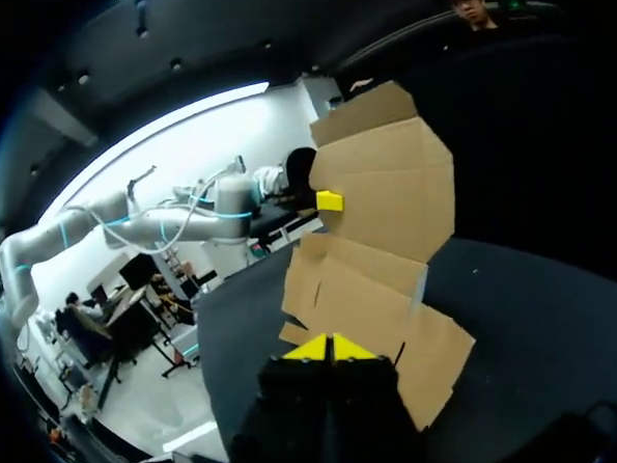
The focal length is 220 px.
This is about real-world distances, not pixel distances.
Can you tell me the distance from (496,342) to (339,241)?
0.296 meters

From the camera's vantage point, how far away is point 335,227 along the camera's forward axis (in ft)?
1.082

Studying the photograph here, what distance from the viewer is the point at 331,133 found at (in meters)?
0.284

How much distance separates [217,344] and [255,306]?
0.150 metres

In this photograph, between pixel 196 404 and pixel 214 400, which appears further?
pixel 196 404

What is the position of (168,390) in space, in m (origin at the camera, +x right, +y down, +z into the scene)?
(-1.241, 1.284, 1.176)

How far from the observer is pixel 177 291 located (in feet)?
5.313

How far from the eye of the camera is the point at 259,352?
38.2cm

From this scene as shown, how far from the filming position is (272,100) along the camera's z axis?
310.4 cm

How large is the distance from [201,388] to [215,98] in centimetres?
327.1

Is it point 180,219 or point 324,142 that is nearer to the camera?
point 324,142

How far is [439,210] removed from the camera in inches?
6.55

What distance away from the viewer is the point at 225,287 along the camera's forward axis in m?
0.741

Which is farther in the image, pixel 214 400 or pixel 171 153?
pixel 171 153

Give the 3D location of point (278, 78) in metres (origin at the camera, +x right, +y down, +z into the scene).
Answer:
(-0.553, -2.556, 2.943)

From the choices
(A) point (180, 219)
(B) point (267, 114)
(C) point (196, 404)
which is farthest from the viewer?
(B) point (267, 114)

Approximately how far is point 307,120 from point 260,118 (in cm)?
82.0

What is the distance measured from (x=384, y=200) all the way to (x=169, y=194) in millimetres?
3174

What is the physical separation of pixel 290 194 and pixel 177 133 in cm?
319.2

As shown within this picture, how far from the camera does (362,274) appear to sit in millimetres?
287

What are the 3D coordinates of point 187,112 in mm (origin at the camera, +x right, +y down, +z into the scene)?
(-1711, -1683, 2356)

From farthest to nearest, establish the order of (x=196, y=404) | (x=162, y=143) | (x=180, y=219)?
(x=162, y=143)
(x=196, y=404)
(x=180, y=219)

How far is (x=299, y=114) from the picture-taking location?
3.345m
